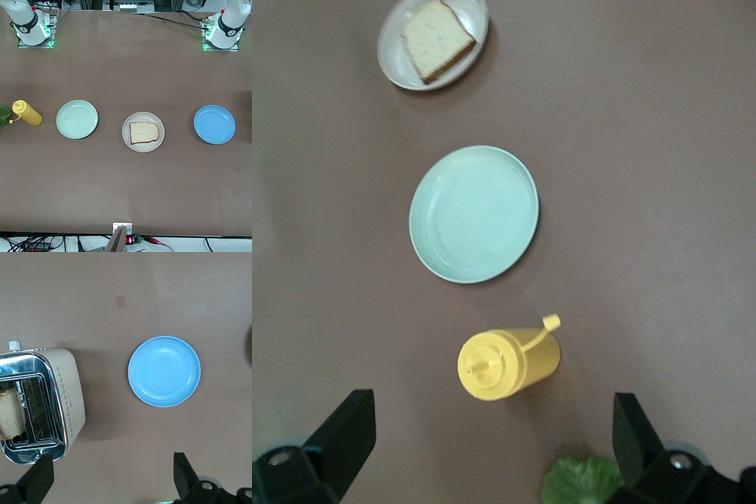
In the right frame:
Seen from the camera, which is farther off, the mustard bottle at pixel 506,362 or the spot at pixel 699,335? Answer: The spot at pixel 699,335.
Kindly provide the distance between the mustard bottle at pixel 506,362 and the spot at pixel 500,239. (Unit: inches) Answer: Approximately 9.0 in.
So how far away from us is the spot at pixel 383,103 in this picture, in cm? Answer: Approximately 70.9 cm.
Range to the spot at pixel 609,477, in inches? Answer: Approximately 18.1 in.
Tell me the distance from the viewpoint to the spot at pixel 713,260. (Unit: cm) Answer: Approximately 46.8 cm.
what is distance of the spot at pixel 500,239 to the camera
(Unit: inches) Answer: Approximately 22.2 in.
